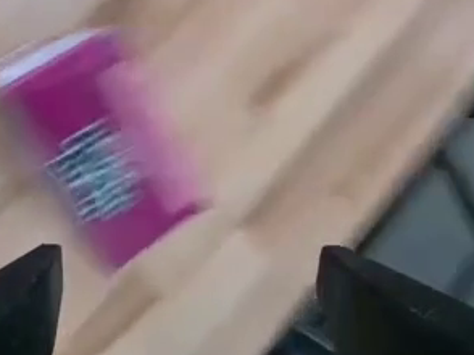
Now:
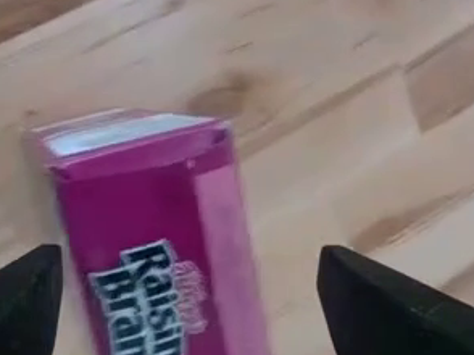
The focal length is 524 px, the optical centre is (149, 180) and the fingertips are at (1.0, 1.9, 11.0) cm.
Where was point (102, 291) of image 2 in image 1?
[56, 173]
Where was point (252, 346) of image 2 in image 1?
[175, 181]
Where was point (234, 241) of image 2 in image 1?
[147, 114]
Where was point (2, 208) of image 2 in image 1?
out of view
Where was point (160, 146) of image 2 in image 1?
[81, 53]
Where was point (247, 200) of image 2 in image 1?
[161, 84]
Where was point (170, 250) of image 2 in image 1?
[99, 130]
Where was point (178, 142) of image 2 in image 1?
[92, 49]
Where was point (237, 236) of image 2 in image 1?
[150, 110]
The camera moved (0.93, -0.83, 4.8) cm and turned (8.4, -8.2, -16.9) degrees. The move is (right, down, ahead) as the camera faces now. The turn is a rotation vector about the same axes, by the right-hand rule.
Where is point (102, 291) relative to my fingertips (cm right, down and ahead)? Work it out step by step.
Same point in image 1: (56, 173)
Lens distortion: small
With the camera's turn undone = (56, 173) rotated by (-8.4, 8.2, 16.9) degrees = (125, 233)
Parallax in y = 233 - 291 = -58 px
Pixels from centre = 233 - 180 = 53 px
Depth = (focal length × move down - pixels from centre × move ahead) / parallax = (524 × (-0.83) - 53 × 4.8) / (-58) = (-434.92 - 254.4) / (-58) = -689.32 / (-58) = 11.9 cm
Right of the camera = (x - centre x) × depth / focal length = (102 - 149) × 11.9 / 524 = -1.1 cm
Down from the camera = (y - centre y) × depth / focal length = (291 - 180) × 11.9 / 524 = 2.5 cm
Offset = (right, down, depth) - fingertips = (-1.1, 2.5, 11.9) - (1.0, 1.9, 11.0) = (-2.1, 0.6, 0.9) cm
Between the fingers? maybe
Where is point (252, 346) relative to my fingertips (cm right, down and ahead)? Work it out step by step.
Same point in image 1: (175, 181)
Lens distortion: small
With the camera's turn undone = (175, 181) rotated by (-8.4, 8.2, 16.9) degrees = (238, 277)
Parallax in y = 277 - 346 = -69 px
Pixels from centre = 277 - 180 = 97 px
Depth = (focal length × move down - pixels from centre × move ahead) / parallax = (524 × (-0.83) - 97 × 4.8) / (-69) = (-434.92 - 465.6) / (-69) = -900.52 / (-69) = 13.1 cm
Right of the camera = (x - centre x) × depth / focal length = (252 - 149) × 13.1 / 524 = 2.6 cm
Down from the camera = (y - centre y) × depth / focal length = (346 - 180) × 13.1 / 524 = 4.1 cm
Offset = (right, down, depth) - fingertips = (2.6, 4.1, 13.1) - (1.0, 1.9, 11.0) = (1.6, 2.2, 2.1) cm
Between the fingers? no
